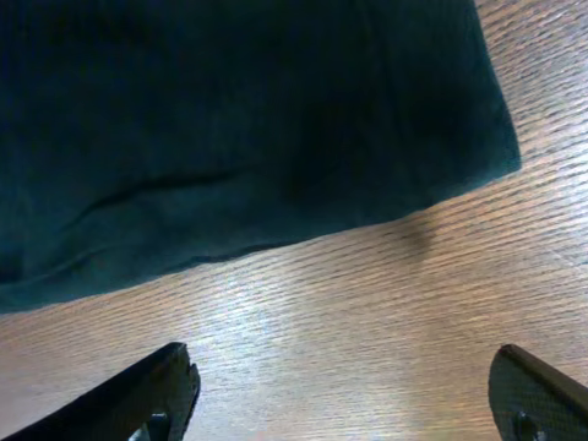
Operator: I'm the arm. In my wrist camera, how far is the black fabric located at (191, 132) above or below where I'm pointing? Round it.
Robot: Up 5 cm
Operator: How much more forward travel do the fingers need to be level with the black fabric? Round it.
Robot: ~4 cm
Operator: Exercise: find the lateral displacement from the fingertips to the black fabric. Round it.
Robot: Left 4 cm
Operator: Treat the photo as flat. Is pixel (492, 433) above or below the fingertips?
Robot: Below
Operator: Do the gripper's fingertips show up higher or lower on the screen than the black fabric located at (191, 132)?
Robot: Lower
